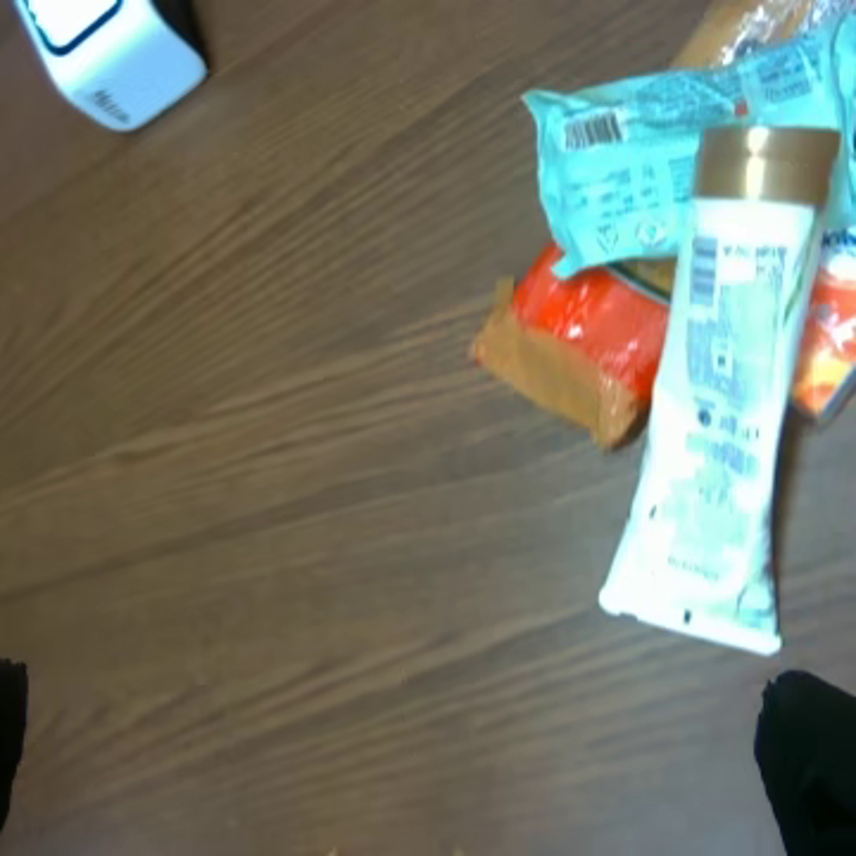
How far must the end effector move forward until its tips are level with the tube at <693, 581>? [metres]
Approximately 0.199 m.
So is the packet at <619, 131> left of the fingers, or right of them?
It's right for the packet at <619, 131>.
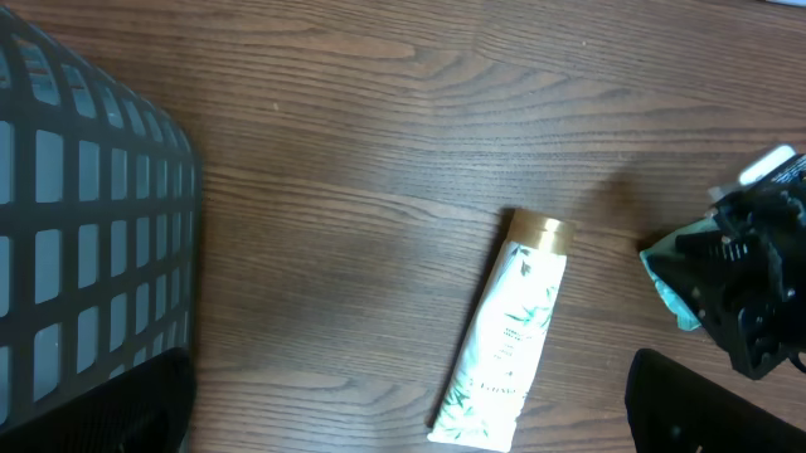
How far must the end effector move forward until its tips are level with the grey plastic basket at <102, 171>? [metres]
Approximately 0.100 m.
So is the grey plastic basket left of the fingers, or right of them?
It's left for the grey plastic basket.
